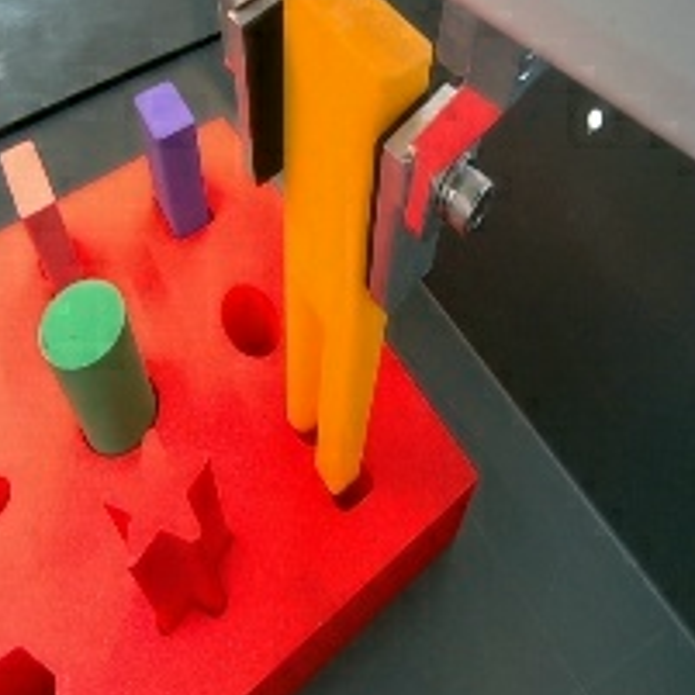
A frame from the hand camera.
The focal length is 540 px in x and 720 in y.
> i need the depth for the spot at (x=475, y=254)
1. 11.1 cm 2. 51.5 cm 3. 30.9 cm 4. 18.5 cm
3. 30.9 cm
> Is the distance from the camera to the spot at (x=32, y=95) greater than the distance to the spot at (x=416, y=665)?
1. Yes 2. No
1. Yes
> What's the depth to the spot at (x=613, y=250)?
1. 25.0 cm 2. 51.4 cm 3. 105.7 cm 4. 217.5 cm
1. 25.0 cm
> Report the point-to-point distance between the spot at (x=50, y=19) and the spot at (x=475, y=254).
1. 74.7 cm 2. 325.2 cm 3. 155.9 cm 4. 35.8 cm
4. 35.8 cm
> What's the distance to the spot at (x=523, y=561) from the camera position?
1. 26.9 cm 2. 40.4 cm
1. 26.9 cm
